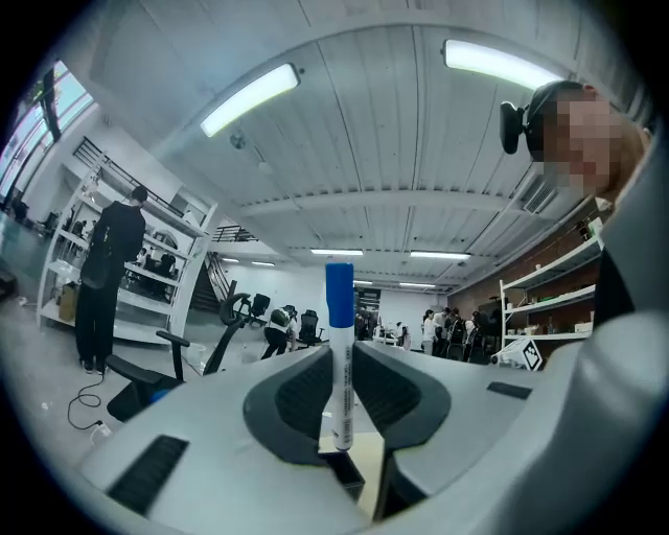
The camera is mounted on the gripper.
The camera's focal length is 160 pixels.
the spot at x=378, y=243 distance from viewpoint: 3.6 m
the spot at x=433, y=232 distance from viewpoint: 2.7 m
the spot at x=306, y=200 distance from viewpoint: 2.4 m
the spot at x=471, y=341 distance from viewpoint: 2.5 m
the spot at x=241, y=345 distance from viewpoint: 3.0 m
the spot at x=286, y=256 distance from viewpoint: 4.7 m
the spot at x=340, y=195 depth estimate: 2.2 m
